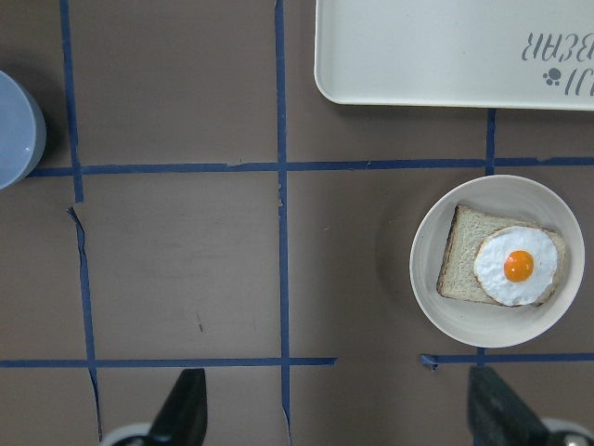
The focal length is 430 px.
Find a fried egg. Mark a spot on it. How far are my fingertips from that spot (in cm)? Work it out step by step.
Where the fingertips would meet: at (332, 378), depth ≈ 16.0 cm
Fried egg: at (516, 257), depth ≈ 48.3 cm
Ahead = object depth - fingertip depth = 48.3 - 16.0 = 32.3 cm
Right of the fingertips ≈ 23.1 cm
Down from the fingertips ≈ -1.8 cm
Total distance = √(ahead² + right² + down²) = √(32.3² + 23.1² + (-1.8)²) = 39.8 cm
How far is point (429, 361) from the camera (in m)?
0.530
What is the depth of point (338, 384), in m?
0.536
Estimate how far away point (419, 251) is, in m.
0.500
